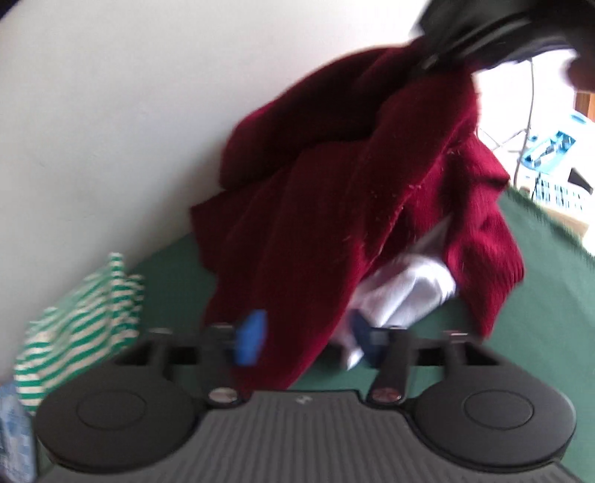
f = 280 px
i need the depth for the spot at pixel (91, 251)
Use centimeters.

33.2

How far into the scene is the spot at pixel (446, 182), counting from the camera? Use centimeters.

20.3

how far is it the spot at pixel (135, 256) to the spot at pixel (91, 251)
Use centimeters.

7.8

what is distance of the spot at pixel (98, 209) to the camera
Use centimeters.

30.4

For the spot at pixel (135, 256) and the spot at pixel (508, 355), which is farther from the camera?

spot at pixel (135, 256)

From the camera's point of view, which is nearer: the spot at pixel (142, 56) or the spot at pixel (484, 310)?

spot at pixel (484, 310)

Between the spot at pixel (98, 209) and the spot at pixel (484, 310), what's the distance? Use centimeters.

44.9

